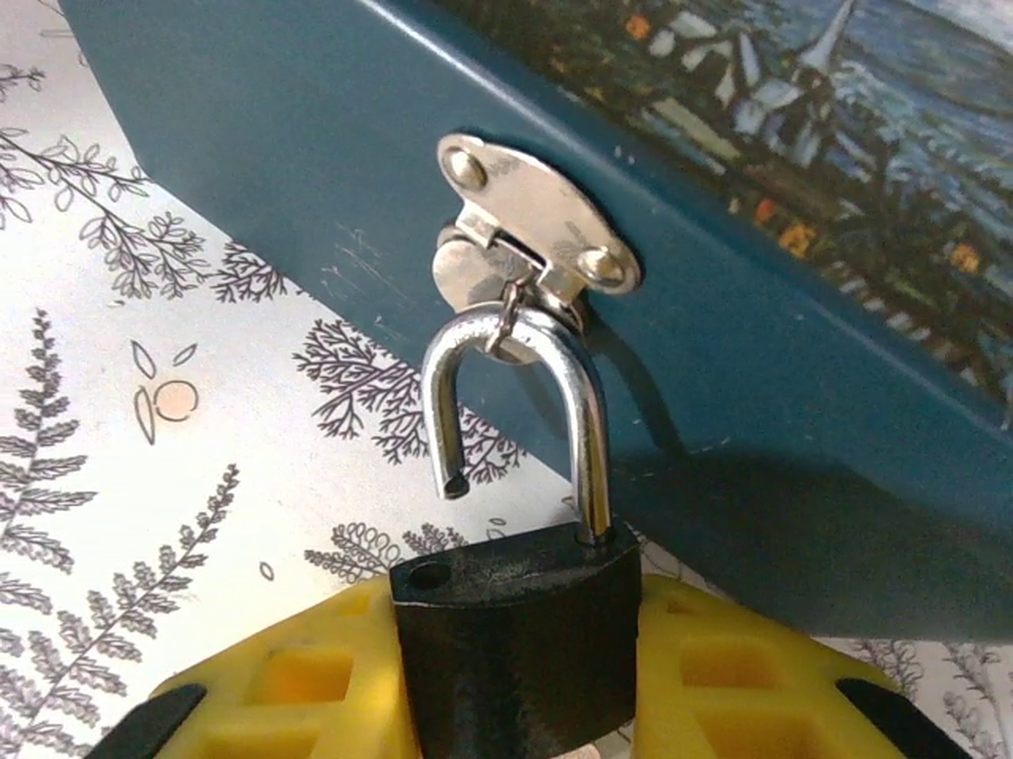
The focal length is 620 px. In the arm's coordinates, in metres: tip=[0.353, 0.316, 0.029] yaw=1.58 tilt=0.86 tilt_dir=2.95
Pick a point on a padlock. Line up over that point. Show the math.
Padlock: pixel (518, 623)
Going straight down, the gripper lands at: (518, 614)
Error right in the image ≈ -0.006 m
Error up in the image ≈ -0.002 m
Image right, in the arm's axes = (cos(yaw), sin(yaw)) = (cos(1.58), sin(1.58)) = (-0.009, 1.000)
Image up, in the arm's axes = (-sin(yaw), cos(yaw)) = (-1.000, -0.009)
Move = error right × image right + error up × image up = -0.006 × (-0.009, 1.000) + (-0.002) × (-1.000, -0.009) = (0.002, -0.006) m
New position = tip + move = (0.353, 0.316) + (0.002, -0.006) = (0.355, 0.310) m
Length of the move = √(0.002² + (-0.006)²) = 0.006 m
Lined up before moving (within 0.02 m)? 0.006 < 0.02, so yes
